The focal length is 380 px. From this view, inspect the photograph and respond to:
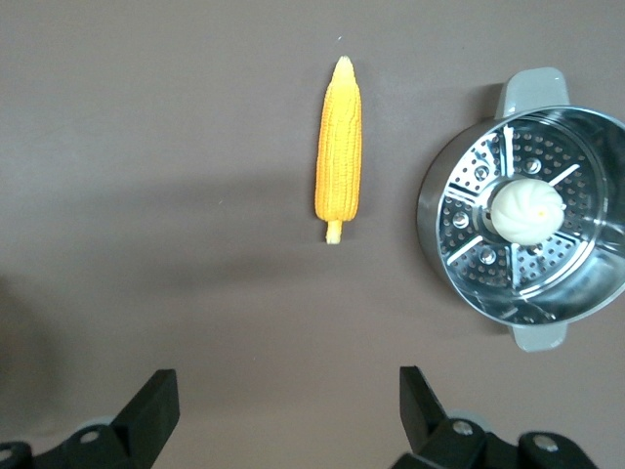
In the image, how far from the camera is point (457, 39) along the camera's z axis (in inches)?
16.82

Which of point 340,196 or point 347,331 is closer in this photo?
point 340,196

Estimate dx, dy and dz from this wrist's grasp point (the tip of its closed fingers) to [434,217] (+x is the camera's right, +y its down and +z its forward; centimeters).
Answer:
(13.8, -8.0, 23.8)

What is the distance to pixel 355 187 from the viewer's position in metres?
0.42

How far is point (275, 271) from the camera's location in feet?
1.59

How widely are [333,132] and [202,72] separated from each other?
17.0cm

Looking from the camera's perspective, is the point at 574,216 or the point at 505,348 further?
the point at 505,348

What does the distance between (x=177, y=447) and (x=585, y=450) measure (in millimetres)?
589

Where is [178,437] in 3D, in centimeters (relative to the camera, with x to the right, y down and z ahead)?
(-19.4, 28.6, 53.3)

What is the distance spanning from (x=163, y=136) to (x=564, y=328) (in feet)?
1.71

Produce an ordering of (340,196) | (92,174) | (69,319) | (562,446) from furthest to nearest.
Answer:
(69,319) → (92,174) → (340,196) → (562,446)

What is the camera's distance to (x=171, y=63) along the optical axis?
432mm

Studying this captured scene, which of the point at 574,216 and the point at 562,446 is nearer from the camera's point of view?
the point at 562,446

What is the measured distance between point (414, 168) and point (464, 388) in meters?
0.31

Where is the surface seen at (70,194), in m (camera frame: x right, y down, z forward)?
(-0.301, -0.051, 0.462)

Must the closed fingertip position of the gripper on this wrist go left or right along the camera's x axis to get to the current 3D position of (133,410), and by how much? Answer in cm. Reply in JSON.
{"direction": "left", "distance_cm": 4.6}

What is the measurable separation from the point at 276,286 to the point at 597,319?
1.407 ft

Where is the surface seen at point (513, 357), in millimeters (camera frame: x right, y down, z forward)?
(270, 165, 511)

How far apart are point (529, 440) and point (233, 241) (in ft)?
1.35

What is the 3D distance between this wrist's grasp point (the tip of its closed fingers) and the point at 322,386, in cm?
38.4

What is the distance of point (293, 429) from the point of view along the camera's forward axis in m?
0.53

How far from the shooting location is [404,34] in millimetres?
426

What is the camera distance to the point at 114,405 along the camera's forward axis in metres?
0.52

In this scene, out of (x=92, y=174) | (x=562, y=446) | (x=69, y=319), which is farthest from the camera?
(x=69, y=319)

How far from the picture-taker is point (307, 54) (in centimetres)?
43.1

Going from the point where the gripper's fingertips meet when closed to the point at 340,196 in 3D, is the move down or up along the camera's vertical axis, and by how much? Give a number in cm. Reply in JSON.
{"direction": "up", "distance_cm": 10.3}

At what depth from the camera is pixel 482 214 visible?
1.536ft
